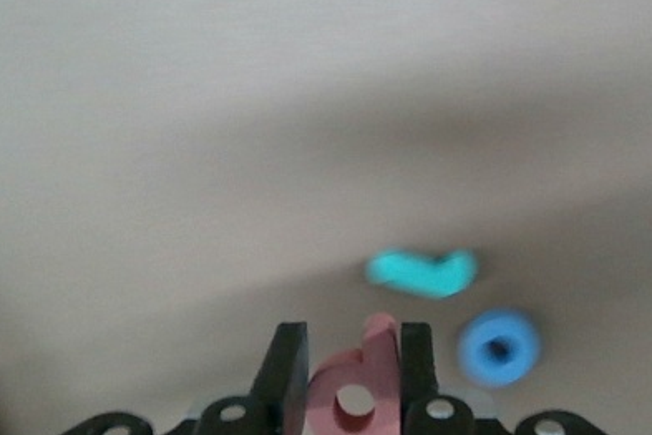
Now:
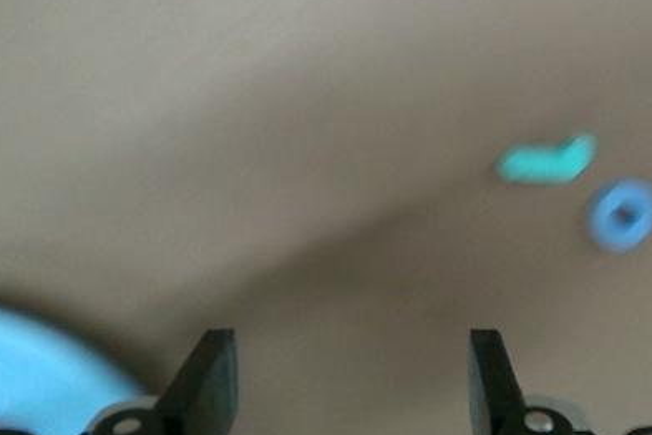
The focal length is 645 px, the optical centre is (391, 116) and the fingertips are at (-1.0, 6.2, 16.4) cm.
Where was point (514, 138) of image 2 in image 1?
[392, 238]
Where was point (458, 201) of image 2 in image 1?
[318, 291]
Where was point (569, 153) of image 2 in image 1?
[448, 268]
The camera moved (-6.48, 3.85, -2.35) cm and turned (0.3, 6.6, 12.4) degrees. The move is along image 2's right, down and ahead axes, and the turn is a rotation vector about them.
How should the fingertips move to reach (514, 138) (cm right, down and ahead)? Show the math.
In image 1: (392, 238)
Lens distortion: small
Without the rotation = (392, 238) rotated by (-0.3, -6.6, -12.4) degrees = (345, 247)
Parallax in x = 345 − 514 = -169 px
Pixels from centre = 345 − 391 = -46 px
Depth = (focal length × move right − pixels from centre × move ahead) ÷ parallax = (645 × (-6.48) − (-46) × (-2.35)) ÷ (-169) = (-4179.6 − 108.1) ÷ (-169) = -4287.7 ÷ (-169) = 25.4 cm
Right of the camera = (x − centre x) × depth ÷ focal length = (514 − 391) × 25.4 ÷ 645 = 4.8 cm
Down from the camera = (y − centre y) × depth ÷ focal length = (138 − 116) × 25.4 ÷ 645 = 0.9 cm
From the fingertips = (right, down, depth) − fingertips = (4.8, 0.9, 25.4) − (-1.0, 6.2, 16.4) = (5.8, -5.3, 9.0) cm
Between the fingers? no
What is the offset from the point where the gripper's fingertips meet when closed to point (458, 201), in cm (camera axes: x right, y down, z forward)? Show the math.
In image 1: (318, 291)
Lens distortion: small
Without the rotation = (318, 291) rotated by (-0.3, -6.6, -12.4) degrees = (283, 317)
Parallax in x = 283 − 458 = -175 px
Pixels from centre = 283 − 391 = -108 px
Depth = (focal length × move right − pixels from centre × move ahead) ÷ parallax = (645 × (-6.48) − (-108) × (-2.35)) ÷ (-175) = (-4179.6 − 253.8) ÷ (-175) = -4433.4 ÷ (-175) = 25.3 cm
Right of the camera = (x − centre x) × depth ÷ focal length = (458 − 391) × 25.3 ÷ 645 = 2.6 cm
Down from the camera = (y − centre y) × depth ÷ focal length = (201 − 116) × 25.3 ÷ 645 = 3.3 cm
From the fingertips = (right, down, depth) − fingertips = (2.6, 3.3, 25.3) − (-1.0, 6.2, 16.4) = (3.6, -2.9, 8.9) cm
Between the fingers? no
